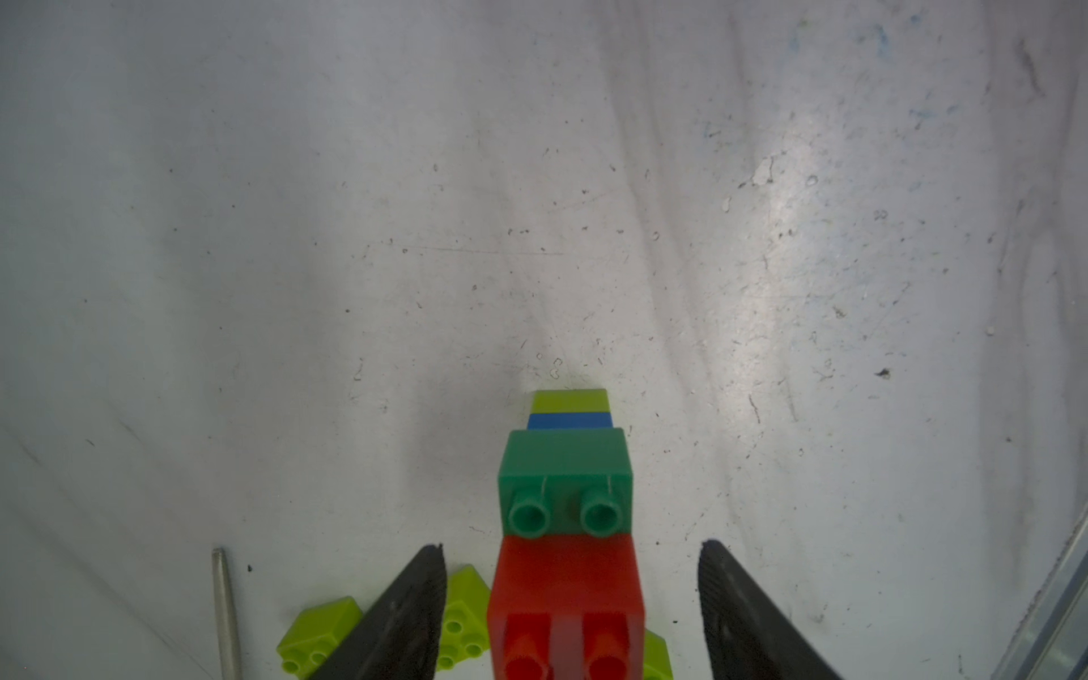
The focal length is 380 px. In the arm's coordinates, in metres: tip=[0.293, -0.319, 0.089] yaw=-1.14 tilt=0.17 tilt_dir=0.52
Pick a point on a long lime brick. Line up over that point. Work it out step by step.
Long lime brick: pixel (549, 400)
Spot straight below the gripper: (563, 557)
Offset right in the image ≈ -0.007 m
Offset up in the image ≈ 0.010 m
Image right, in the arm's axes = (cos(yaw), sin(yaw)) = (cos(-1.14), sin(-1.14)) = (0.418, -0.909)
Image up, in the arm's axes = (-sin(yaw), cos(yaw)) = (0.909, 0.418)
Move = offset right * image right + offset up * image up = -0.007 * (0.418, -0.909) + 0.010 * (0.909, 0.418) = (0.006, 0.011) m
Target = tip + move = (0.293, -0.319) + (0.006, 0.011) = (0.299, -0.308) m
Distance to move = sqrt(0.006^2 + 0.011^2) = 0.013 m
Lined up before moving (within 0.02 m)? 0.013 < 0.02, so yes
